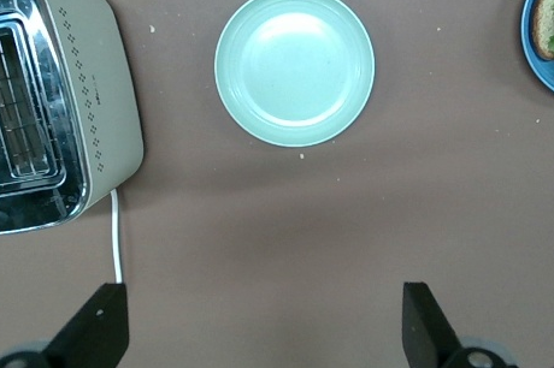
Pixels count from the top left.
gripper approach distance the toaster:
29 centimeters
the toaster left-right relation to gripper:
left
wrist image vertical delta from the tool axis to the toaster:
up 4 centimeters
